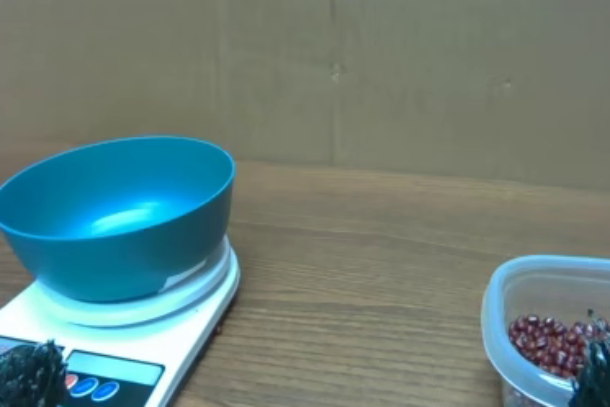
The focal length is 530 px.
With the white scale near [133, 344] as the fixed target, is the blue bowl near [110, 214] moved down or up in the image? Down
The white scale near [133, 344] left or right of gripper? Left
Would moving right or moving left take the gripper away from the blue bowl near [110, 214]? Right
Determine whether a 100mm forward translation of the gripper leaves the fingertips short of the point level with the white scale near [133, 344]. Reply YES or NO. YES
